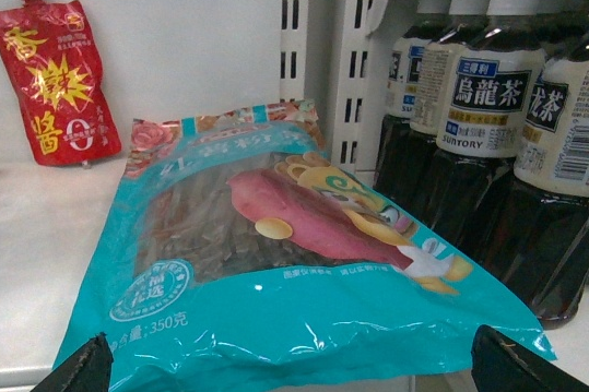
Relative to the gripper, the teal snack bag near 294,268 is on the right.
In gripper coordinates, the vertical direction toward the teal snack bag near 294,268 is down.
